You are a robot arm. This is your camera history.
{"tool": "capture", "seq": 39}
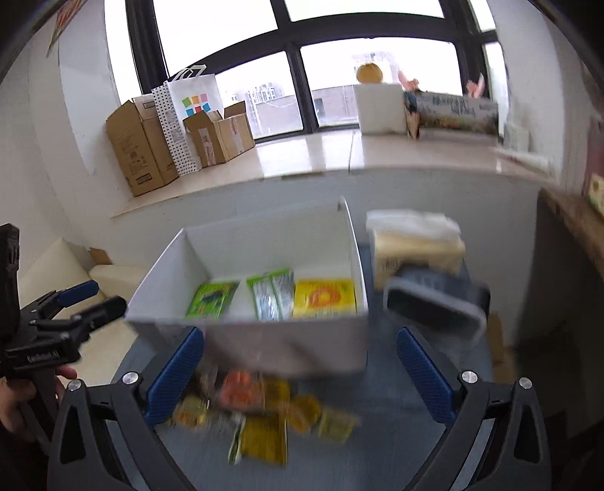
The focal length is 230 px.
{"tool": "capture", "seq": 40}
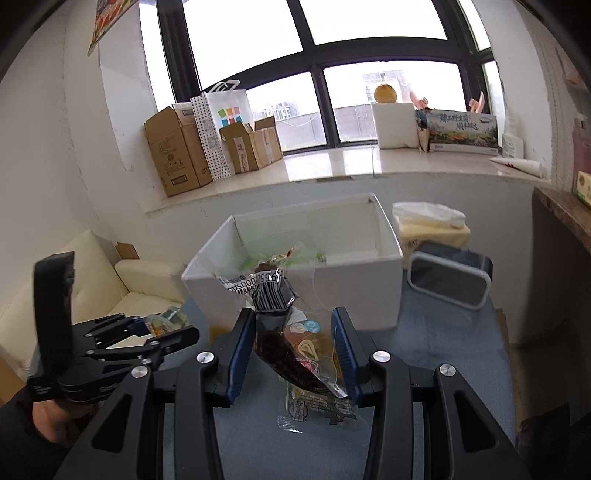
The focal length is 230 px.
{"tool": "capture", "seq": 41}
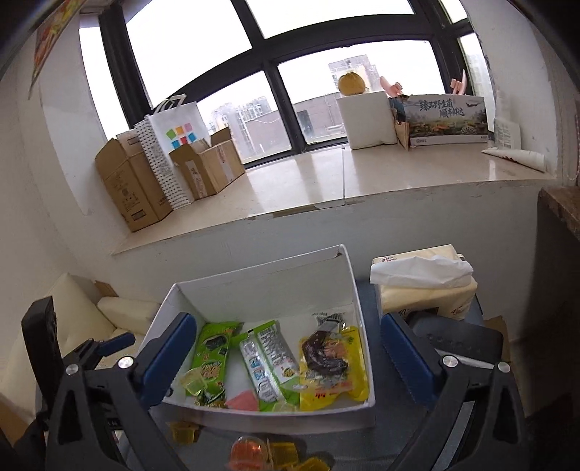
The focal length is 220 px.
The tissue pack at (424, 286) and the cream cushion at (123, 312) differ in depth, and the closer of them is the tissue pack.
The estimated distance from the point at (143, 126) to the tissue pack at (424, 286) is 922 mm.
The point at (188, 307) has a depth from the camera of 368 mm.
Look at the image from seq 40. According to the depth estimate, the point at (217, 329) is 332 mm from the camera.
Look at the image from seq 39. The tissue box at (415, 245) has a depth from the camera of 280 mm.
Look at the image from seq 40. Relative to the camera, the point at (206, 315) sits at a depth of 326 mm.
